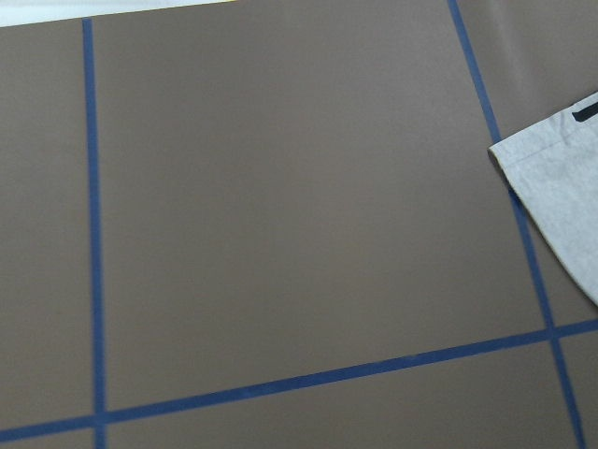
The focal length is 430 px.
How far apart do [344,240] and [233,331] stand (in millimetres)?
132

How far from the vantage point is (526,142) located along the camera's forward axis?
45.0 centimetres

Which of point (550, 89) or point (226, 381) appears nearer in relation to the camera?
point (226, 381)

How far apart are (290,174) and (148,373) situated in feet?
0.727

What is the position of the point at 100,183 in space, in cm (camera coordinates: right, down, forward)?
(-18.9, -4.1, 41.3)

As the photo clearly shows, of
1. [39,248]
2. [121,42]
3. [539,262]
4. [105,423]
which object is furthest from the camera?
[121,42]

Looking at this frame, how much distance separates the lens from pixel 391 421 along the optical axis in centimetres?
37.5

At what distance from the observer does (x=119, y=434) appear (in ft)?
1.179

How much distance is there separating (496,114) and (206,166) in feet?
1.007

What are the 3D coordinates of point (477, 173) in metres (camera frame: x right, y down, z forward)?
(0.181, -0.054, 0.441)

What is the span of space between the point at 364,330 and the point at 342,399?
0.062 meters

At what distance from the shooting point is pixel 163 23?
462 millimetres

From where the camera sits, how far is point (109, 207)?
40.8cm

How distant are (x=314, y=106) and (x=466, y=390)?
307mm

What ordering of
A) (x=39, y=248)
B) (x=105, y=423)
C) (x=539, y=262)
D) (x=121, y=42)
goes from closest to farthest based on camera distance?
(x=105, y=423) → (x=39, y=248) → (x=539, y=262) → (x=121, y=42)

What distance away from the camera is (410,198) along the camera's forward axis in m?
0.429

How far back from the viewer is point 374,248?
414mm

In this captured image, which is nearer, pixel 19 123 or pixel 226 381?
pixel 226 381

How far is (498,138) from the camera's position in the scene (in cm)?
45.3

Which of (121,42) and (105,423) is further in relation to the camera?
(121,42)

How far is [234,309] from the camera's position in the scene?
0.391 m

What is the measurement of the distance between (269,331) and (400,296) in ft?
0.410

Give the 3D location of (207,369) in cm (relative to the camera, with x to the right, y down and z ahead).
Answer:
(-7.9, 12.4, 37.7)
